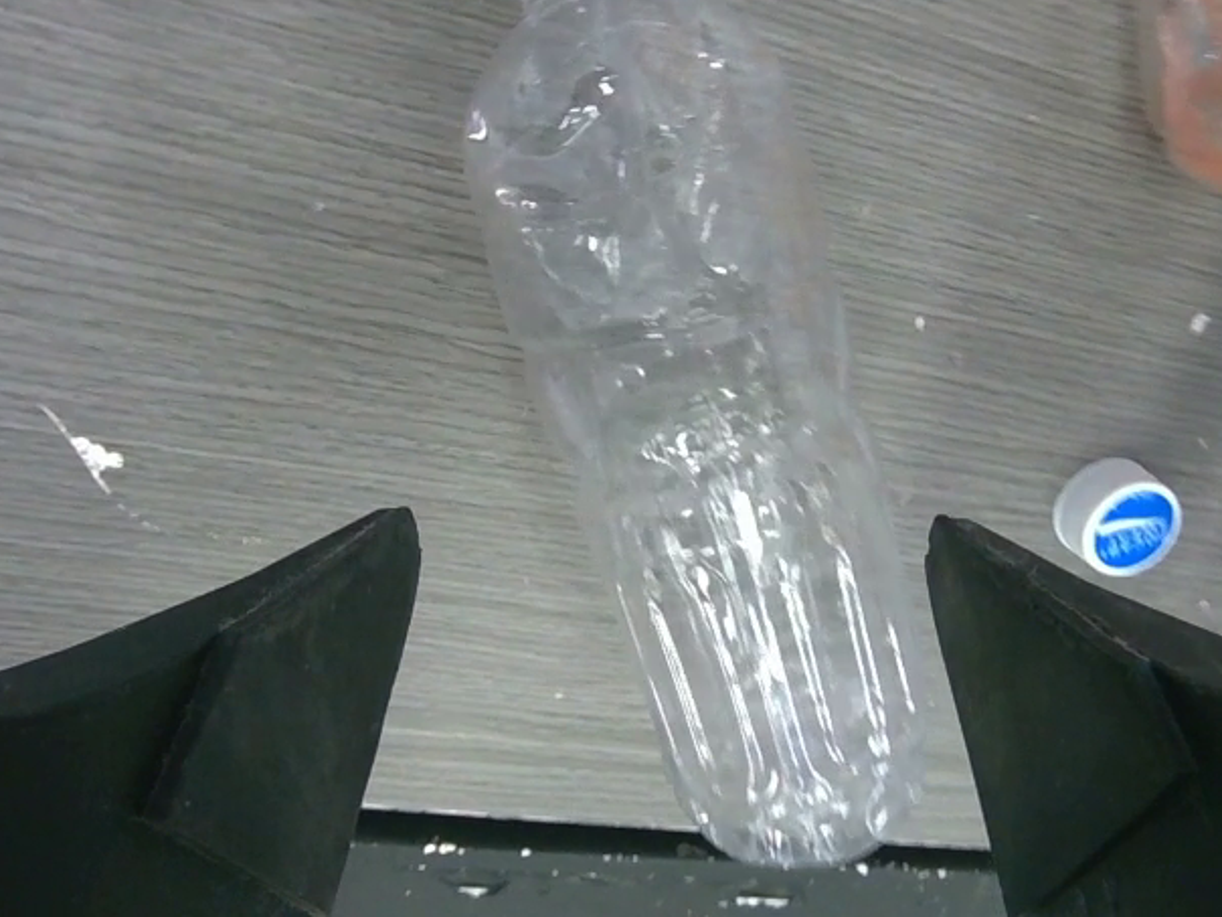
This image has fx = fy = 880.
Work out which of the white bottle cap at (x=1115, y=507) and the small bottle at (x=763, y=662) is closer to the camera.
the small bottle
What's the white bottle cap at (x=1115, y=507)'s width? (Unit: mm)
33 millimeters
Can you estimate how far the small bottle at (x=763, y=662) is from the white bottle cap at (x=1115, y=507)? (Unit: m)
0.116 meters
